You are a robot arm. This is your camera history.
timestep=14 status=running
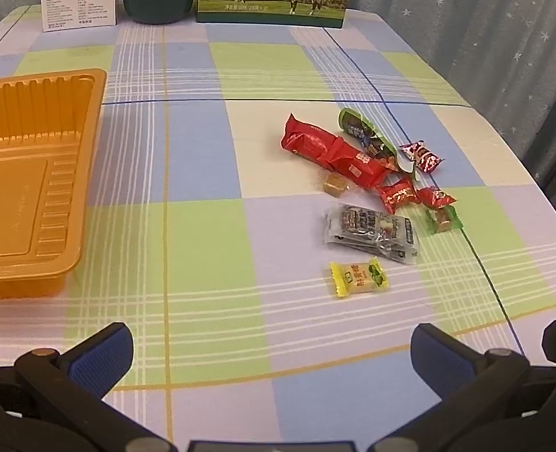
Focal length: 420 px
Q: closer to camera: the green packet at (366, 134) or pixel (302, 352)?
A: Pixel (302, 352).
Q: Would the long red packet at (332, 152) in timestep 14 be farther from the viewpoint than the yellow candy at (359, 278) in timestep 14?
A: Yep.
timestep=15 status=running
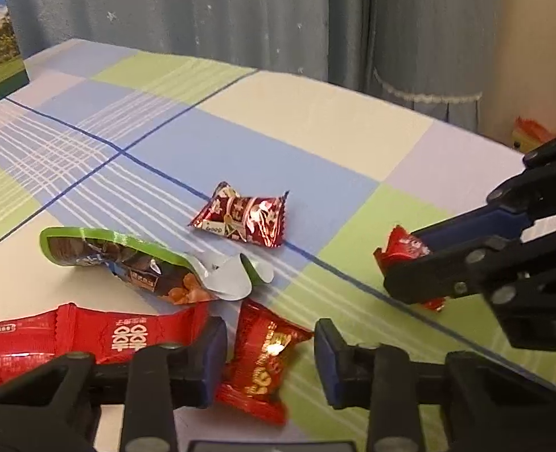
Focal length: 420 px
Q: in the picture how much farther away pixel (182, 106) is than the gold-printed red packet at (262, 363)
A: Approx. 190 millimeters.
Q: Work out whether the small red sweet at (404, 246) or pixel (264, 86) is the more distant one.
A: Pixel (264, 86).
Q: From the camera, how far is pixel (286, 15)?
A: Approx. 1013 millimeters.
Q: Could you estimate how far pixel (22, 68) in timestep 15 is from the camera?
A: Approx. 428 millimeters.
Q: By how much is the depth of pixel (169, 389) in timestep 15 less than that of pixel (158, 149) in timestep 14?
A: 347 millimeters.
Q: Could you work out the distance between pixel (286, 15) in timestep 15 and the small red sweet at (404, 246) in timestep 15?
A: Approx. 1010 millimeters.
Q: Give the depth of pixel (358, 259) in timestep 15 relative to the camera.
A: Approx. 214 millimeters.
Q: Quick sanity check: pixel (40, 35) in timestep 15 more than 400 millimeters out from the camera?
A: Yep.
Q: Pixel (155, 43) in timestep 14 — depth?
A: Approx. 594 millimeters.
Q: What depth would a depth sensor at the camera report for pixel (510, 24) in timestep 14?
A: Approx. 1024 millimeters.
